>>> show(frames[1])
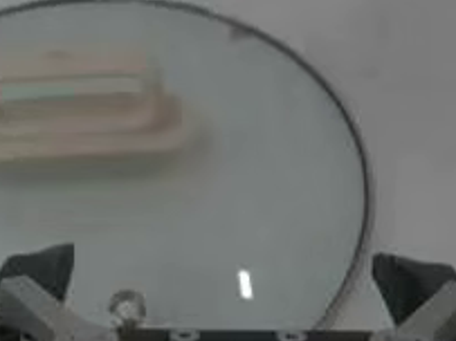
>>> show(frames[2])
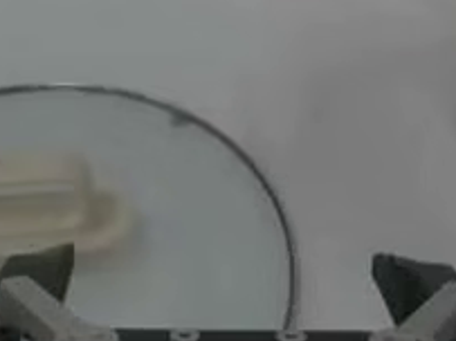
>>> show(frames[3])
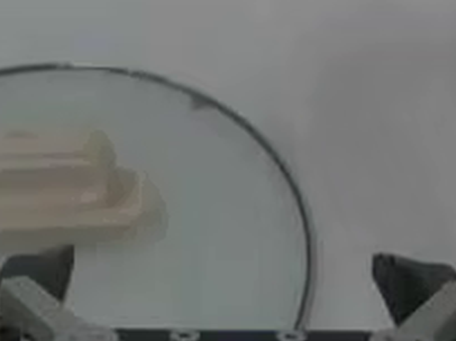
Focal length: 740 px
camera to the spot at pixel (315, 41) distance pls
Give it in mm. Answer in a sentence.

Relative to the camera, the spot at pixel (315, 41) sits at a depth of 510 mm.

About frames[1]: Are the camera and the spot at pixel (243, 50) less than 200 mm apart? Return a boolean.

false

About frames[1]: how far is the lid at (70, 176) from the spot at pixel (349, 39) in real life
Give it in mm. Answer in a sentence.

A straight line from the spot at pixel (349, 39) to the lid at (70, 176) would be 187 mm long.

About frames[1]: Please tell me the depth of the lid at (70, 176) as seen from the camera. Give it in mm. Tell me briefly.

The camera depth at the lid at (70, 176) is 349 mm.

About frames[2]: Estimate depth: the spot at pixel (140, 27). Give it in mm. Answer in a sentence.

The estimated depth of the spot at pixel (140, 27) from the camera is 527 mm.

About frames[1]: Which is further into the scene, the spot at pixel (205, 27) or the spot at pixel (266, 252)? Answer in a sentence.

Between the spot at pixel (205, 27) and the spot at pixel (266, 252), the greater distance from the camera belongs to the spot at pixel (205, 27).

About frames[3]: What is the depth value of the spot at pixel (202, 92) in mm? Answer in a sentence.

The photo places the spot at pixel (202, 92) at a depth of 464 mm.

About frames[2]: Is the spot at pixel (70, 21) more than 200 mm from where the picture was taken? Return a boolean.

true

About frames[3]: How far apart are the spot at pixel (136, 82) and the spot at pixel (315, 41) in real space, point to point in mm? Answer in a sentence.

The 3D distance between the spot at pixel (136, 82) and the spot at pixel (315, 41) comes to 133 mm.

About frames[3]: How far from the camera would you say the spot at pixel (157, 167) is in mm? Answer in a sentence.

The spot at pixel (157, 167) appears at a camera distance of 410 mm.

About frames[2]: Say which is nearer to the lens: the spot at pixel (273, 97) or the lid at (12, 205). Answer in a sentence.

For the spot at pixel (273, 97) versus the lid at (12, 205), closer to the camera is the lid at (12, 205).

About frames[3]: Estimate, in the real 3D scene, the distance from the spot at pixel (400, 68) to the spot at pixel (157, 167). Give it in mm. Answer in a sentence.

A string stretched from the spot at pixel (400, 68) to the spot at pixel (157, 167) would measure 185 mm.

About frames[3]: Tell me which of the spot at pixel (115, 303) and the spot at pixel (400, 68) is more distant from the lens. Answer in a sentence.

Of the spot at pixel (115, 303) and the spot at pixel (400, 68), the more distant from the viewpoint is the spot at pixel (400, 68).

